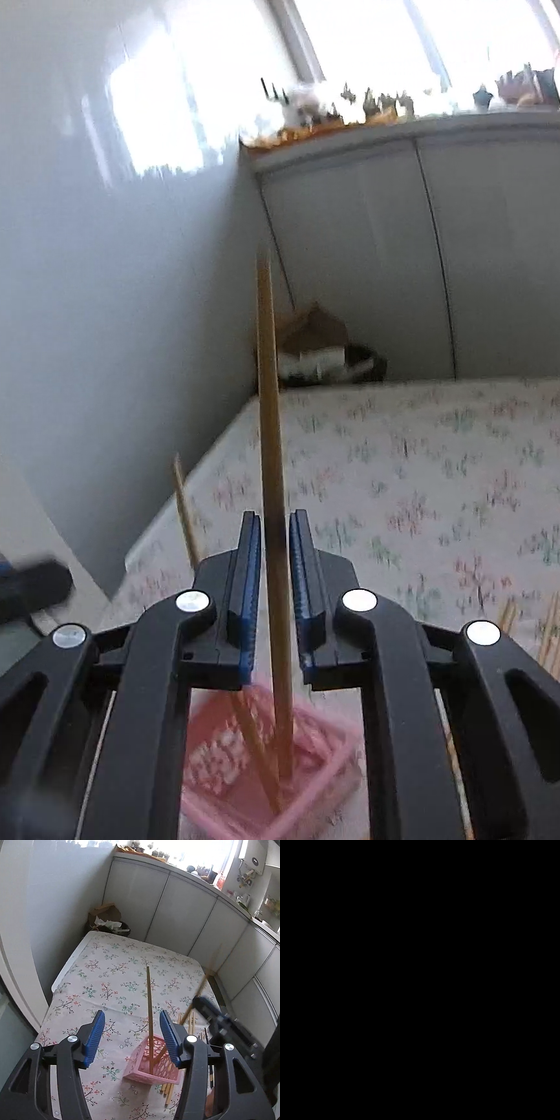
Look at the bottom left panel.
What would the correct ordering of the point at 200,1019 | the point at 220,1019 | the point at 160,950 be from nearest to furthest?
the point at 220,1019 < the point at 200,1019 < the point at 160,950

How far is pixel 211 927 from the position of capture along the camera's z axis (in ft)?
2.958

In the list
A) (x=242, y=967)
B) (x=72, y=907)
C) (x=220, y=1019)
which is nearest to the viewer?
(x=220, y=1019)

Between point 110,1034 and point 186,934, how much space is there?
3.133ft

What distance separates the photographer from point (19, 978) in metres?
0.144

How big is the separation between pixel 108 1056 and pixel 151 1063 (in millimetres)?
99

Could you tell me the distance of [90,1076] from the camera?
196mm

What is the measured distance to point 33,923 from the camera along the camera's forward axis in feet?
0.854

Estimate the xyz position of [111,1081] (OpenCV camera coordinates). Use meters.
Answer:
(-0.055, 0.202, 0.204)

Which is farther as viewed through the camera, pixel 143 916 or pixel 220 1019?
pixel 143 916

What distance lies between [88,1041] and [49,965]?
489 millimetres

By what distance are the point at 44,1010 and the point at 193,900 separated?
1041 millimetres

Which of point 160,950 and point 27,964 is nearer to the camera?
point 27,964

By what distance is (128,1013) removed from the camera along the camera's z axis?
1.110ft

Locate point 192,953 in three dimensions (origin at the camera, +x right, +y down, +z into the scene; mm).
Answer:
(462, -229, 1091)

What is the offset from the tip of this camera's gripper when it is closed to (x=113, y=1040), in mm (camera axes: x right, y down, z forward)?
(-52, 101, 144)

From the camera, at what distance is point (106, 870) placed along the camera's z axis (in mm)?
627

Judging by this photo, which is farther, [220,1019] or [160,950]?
[160,950]

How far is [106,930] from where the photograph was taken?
0.662 meters

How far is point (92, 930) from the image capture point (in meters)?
0.653

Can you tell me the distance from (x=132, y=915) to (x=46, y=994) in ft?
2.555

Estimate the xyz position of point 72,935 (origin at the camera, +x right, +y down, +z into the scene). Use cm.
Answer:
(-33.4, -22.3, 58.3)

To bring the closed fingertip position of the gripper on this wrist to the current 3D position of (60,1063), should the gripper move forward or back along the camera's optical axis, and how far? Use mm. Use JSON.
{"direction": "back", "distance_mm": 81}

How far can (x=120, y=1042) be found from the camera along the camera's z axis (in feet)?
0.904

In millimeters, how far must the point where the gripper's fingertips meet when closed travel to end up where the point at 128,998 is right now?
246

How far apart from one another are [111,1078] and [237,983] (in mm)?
1123

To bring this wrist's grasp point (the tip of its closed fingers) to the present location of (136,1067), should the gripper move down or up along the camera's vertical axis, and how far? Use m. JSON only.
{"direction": "down", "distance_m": 0.091}
